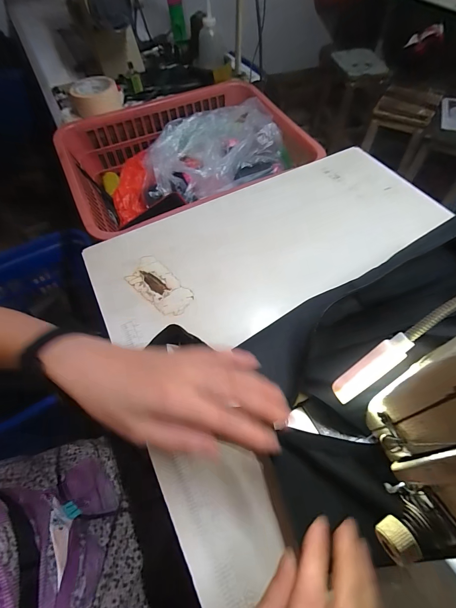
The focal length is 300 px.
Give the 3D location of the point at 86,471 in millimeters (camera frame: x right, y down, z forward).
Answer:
(-209, 248, 447)

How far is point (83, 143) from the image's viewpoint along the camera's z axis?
0.677 meters

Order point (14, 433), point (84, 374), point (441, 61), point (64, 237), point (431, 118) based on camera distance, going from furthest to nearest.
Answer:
point (441, 61), point (431, 118), point (64, 237), point (14, 433), point (84, 374)

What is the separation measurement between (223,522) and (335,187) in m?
0.495

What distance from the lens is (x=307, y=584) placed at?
18.5 centimetres

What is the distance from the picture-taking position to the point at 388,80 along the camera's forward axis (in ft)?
4.681

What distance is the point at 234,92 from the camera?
73.1 centimetres

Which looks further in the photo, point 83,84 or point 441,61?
point 441,61

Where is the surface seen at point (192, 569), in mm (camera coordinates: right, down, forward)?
(-30, 229, 261)

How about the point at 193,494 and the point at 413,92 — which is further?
the point at 413,92

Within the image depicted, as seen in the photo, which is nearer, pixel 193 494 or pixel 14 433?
pixel 193 494

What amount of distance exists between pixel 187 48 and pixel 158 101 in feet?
0.649

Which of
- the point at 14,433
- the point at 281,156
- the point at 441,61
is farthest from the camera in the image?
the point at 441,61

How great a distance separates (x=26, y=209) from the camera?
1322 mm

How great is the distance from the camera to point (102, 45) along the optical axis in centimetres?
72.7

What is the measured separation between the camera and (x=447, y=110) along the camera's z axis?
115.9cm

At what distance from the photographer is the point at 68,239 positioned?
750 mm

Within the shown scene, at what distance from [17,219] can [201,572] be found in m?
1.545

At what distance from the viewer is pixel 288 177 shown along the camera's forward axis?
1.730 feet

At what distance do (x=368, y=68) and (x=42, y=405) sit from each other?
75.11 inches

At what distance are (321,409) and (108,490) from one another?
0.338 metres

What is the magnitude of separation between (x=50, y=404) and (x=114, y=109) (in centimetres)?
64.1

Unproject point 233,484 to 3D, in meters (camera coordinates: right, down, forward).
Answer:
(0.005, 0.170, 0.284)
